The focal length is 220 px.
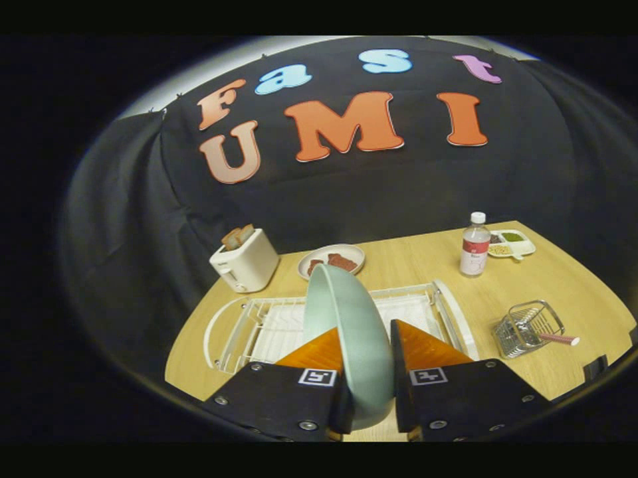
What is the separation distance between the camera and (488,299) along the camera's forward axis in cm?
32.0

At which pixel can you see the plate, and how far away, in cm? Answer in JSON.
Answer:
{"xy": [348, 332], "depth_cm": 9.4}

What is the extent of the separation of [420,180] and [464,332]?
1.845 feet

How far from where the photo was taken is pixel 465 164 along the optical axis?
53.5 centimetres

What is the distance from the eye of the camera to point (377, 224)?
0.716 m

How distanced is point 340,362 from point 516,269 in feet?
1.707

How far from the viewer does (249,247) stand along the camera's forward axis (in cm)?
59.2

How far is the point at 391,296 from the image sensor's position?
432 millimetres

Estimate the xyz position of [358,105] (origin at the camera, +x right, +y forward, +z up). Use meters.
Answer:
(0.093, 0.544, 0.474)

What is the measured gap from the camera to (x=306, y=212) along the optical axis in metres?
0.766

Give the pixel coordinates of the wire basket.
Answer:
(528, 327)

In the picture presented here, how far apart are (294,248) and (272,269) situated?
19.6cm

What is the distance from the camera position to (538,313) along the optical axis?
0.190 metres

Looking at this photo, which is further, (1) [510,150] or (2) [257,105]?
(2) [257,105]

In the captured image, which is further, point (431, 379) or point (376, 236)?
point (376, 236)

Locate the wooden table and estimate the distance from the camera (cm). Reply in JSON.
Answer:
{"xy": [534, 279], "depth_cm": 29.4}

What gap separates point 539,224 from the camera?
517 millimetres

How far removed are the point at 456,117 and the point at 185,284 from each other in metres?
1.336

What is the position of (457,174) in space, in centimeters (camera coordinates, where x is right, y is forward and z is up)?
(42.4, 55.9, 24.6)

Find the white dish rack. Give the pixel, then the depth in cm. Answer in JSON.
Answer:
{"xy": [255, 328], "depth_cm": 44.8}

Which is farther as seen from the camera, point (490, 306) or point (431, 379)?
point (490, 306)
